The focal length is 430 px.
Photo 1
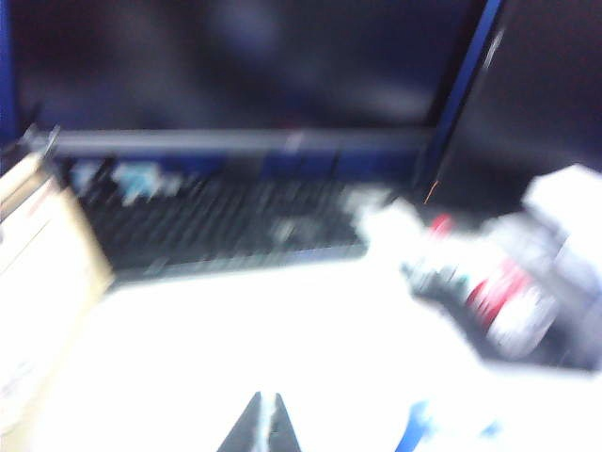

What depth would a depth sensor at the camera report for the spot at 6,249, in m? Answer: 0.316 m.
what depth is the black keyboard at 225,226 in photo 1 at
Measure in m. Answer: 0.550 m.
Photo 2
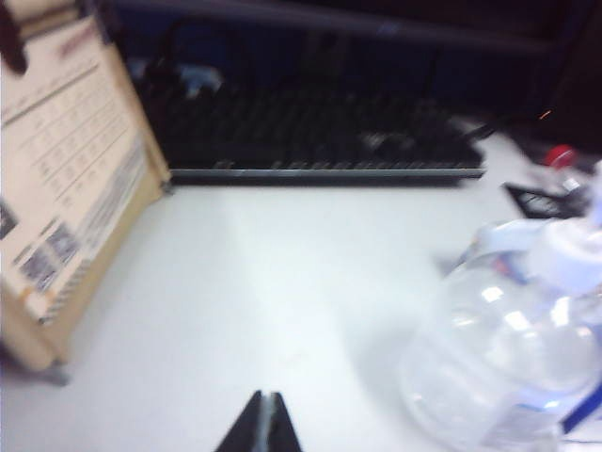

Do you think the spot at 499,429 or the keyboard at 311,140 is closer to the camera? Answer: The spot at 499,429.
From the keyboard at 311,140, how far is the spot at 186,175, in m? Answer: 0.127 m.
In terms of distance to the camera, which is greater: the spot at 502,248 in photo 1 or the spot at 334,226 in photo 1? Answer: The spot at 502,248 in photo 1.
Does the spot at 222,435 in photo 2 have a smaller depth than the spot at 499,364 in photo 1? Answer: Yes.
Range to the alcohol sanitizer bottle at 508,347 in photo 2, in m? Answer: 0.202 m.
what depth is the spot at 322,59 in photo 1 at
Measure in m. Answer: 0.541 m.
